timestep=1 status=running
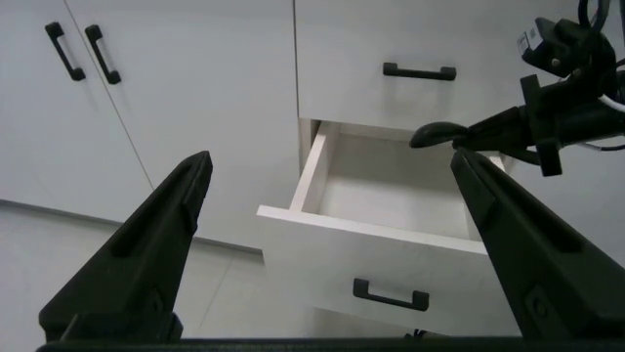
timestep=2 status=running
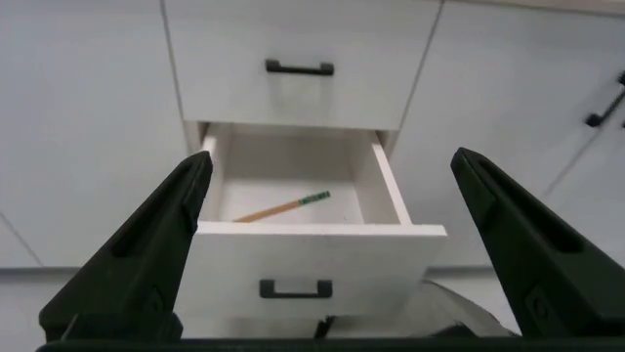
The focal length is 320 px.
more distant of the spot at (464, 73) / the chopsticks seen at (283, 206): the chopsticks seen at (283, 206)
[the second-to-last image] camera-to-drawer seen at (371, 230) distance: 38.9 centimeters
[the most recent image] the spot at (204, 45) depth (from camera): 44.7 centimeters
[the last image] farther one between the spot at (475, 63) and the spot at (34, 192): the spot at (34, 192)
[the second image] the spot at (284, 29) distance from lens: 44.4 centimeters
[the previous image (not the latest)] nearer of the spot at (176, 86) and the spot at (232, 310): the spot at (176, 86)
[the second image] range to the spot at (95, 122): 51.1 centimeters
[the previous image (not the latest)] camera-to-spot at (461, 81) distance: 46.9 centimeters
